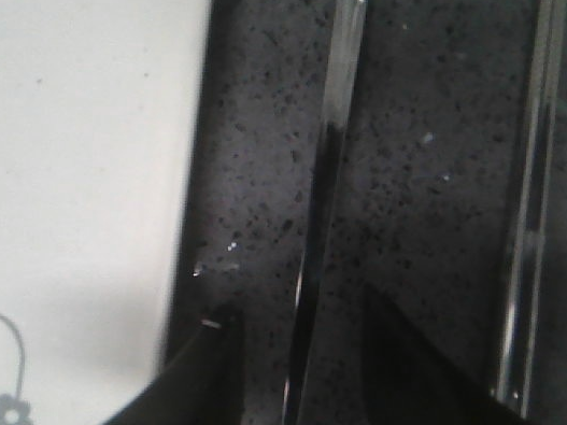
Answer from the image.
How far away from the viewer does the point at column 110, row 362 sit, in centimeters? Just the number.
14.7
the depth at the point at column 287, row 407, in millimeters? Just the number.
149
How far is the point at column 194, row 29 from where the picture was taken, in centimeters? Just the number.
14.0
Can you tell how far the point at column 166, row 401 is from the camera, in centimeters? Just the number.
7.8
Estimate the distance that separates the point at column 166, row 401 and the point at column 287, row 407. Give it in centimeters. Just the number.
7.8
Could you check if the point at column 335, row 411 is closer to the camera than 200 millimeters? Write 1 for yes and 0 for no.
1
